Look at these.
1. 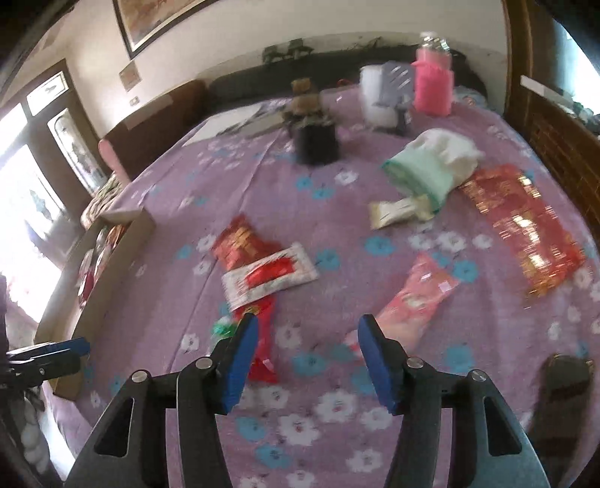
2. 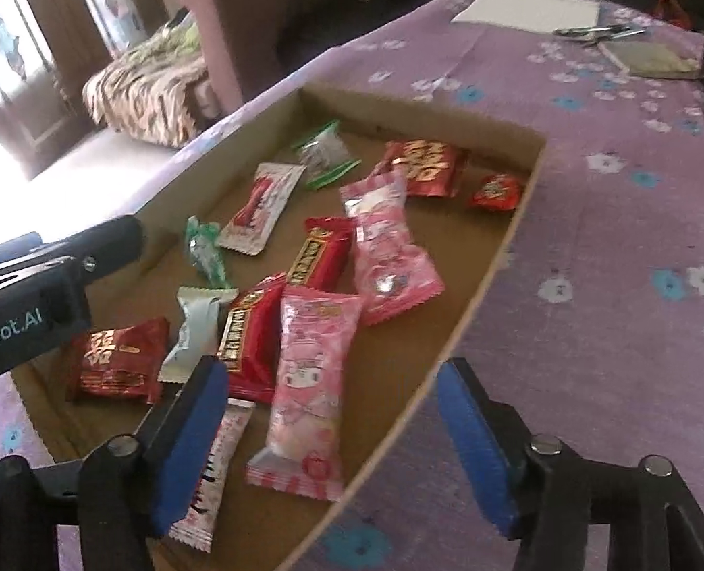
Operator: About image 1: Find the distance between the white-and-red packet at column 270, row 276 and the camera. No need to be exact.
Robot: That's 183 mm.
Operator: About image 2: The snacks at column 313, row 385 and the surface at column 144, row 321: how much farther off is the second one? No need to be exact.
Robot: 63 mm farther.
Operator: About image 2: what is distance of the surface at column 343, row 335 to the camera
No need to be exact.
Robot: The surface at column 343, row 335 sits about 177 mm away.
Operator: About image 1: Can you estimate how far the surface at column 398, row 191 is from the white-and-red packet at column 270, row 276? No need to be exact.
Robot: About 159 mm.
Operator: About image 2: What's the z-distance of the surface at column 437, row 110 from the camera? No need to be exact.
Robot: 252 mm.
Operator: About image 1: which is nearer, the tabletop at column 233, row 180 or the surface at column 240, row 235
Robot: The surface at column 240, row 235.
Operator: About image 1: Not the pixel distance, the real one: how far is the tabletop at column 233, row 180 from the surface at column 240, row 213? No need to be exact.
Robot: They're about 83 mm apart.
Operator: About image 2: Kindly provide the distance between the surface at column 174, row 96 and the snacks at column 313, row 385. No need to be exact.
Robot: Estimated: 1717 mm.
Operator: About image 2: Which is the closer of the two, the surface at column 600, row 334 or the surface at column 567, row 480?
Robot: The surface at column 567, row 480.
